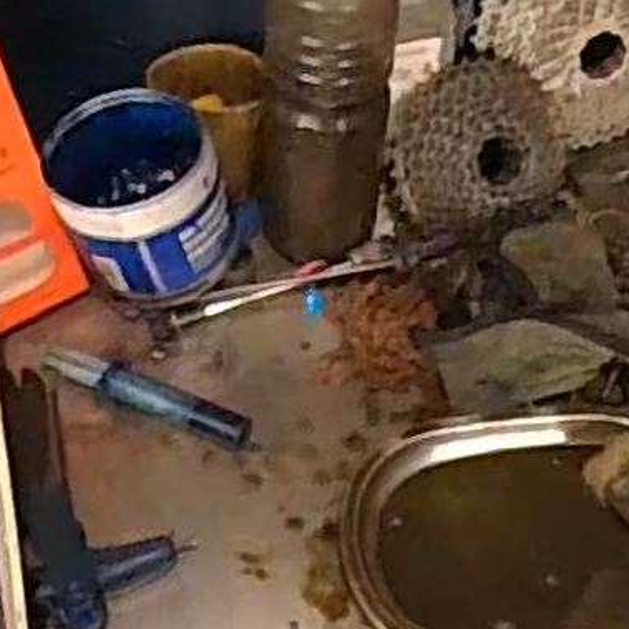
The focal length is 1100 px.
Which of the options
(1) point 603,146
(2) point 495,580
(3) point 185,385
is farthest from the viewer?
(1) point 603,146

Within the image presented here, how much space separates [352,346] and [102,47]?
0.237 meters

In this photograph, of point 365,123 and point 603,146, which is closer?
point 365,123

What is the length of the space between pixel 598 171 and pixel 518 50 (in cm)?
12.6

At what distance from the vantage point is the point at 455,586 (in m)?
0.619

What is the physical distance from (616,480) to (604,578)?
0.060 metres

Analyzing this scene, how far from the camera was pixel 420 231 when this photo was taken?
743 millimetres

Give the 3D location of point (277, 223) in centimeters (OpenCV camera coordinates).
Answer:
(-2.4, -6.1, 74.4)

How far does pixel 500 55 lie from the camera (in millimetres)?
749

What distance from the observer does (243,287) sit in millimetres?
729

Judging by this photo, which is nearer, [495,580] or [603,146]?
[495,580]

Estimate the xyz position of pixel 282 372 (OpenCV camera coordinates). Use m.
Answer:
(-0.020, 0.037, 0.702)

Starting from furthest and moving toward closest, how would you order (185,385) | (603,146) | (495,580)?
(603,146)
(185,385)
(495,580)

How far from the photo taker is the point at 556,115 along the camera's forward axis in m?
0.764

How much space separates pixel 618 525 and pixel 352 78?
301mm

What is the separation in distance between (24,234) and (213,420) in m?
0.164

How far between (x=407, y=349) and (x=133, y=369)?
17.4cm

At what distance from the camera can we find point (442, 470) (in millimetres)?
654

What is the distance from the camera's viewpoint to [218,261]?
0.708m

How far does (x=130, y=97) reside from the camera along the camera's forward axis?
697 mm

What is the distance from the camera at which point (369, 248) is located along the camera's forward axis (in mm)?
729

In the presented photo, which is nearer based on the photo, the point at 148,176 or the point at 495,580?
the point at 495,580

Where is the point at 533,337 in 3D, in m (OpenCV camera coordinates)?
(0.135, 0.014, 0.667)
